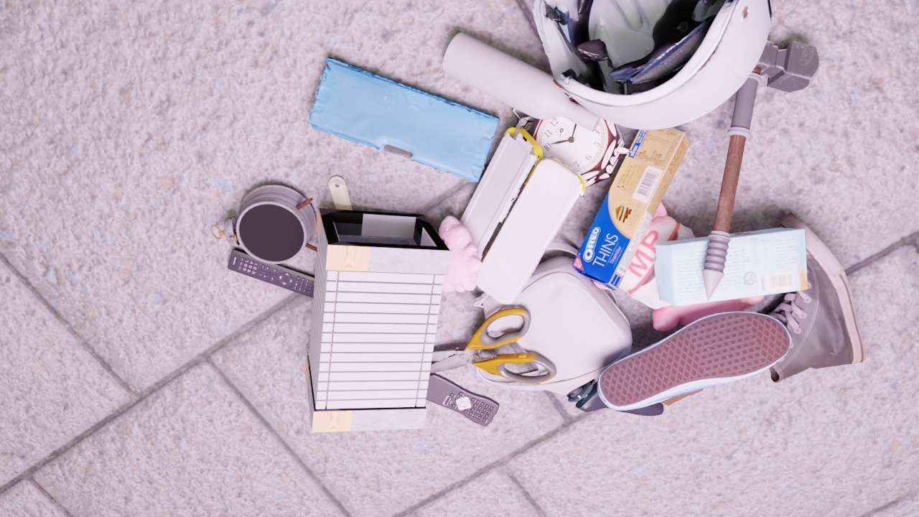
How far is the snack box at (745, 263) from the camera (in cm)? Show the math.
Opposite edges: (654, 275), (806, 257)
Real span: about 18.6 cm
Span in the image = sqrt((806 - 654)^2 + (275 - 257)^2) = 153 px
Focal length: about 660 px
Depth = focal length * real span / span in the image = 660 * 18.6 / 153 = 80.2 cm
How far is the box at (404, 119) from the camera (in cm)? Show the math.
Opposite edges: (315, 92), (489, 153)
Real span: about 23.2 cm
Span in the image = sqrt((489 - 315)^2 + (153 - 92)^2) = 184 px
Depth = focal length * real span / span in the image = 660 * 23.2 / 184 = 83.2 cm
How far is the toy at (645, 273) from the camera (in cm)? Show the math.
Opposite edges: (656, 210), (759, 303)
Real span: about 18.3 cm
Span in the image = sqrt((759 - 656)^2 + (303 - 210)^2) = 139 px
Depth = focal length * real span / span in the image = 660 * 18.3 / 139 = 86.9 cm
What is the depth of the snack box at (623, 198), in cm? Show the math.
Opposite edges: (671, 128), (594, 281)
Real span: about 21.1 cm
Span in the image = sqrt((671 - 594)^2 + (281 - 128)^2) = 171 px
Depth = focal length * real span / span in the image = 660 * 21.1 / 171 = 81.4 cm
